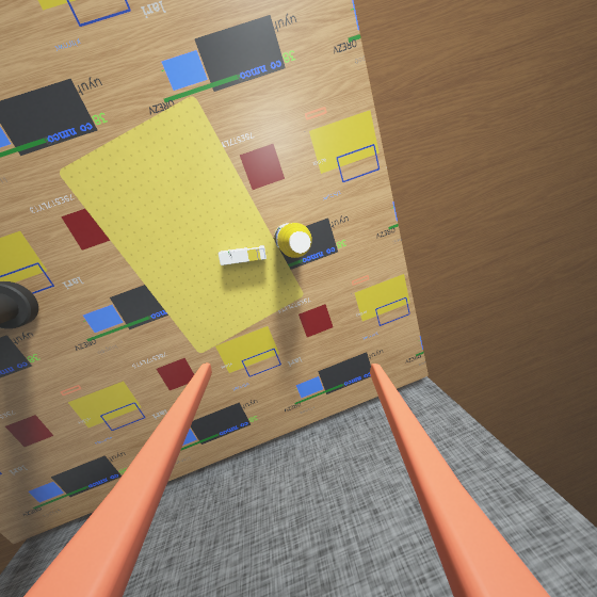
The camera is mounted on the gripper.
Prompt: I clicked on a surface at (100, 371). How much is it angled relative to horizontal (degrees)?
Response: 0°

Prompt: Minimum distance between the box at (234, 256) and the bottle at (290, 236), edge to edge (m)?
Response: 0.02 metres

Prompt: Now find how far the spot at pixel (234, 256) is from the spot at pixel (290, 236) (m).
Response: 0.16 metres

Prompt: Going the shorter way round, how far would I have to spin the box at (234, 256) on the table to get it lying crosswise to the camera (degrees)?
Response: 7°

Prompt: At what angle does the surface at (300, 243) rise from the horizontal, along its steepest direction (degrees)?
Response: 0°

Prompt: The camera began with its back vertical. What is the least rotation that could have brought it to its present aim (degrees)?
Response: 72°

